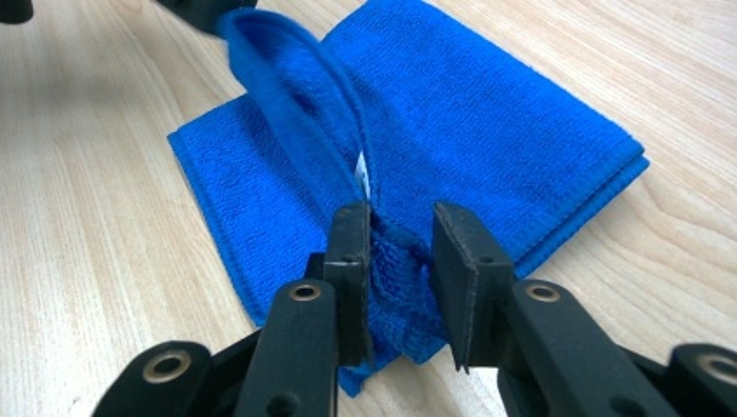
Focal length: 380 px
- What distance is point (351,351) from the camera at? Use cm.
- Roughly 7 centimeters.
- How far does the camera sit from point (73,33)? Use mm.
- Around 265 millimeters.
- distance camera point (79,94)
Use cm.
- Approximately 23 centimeters.
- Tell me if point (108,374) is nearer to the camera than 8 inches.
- Yes
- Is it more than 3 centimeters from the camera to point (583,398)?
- Yes
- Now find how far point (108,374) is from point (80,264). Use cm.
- approx 5 centimeters
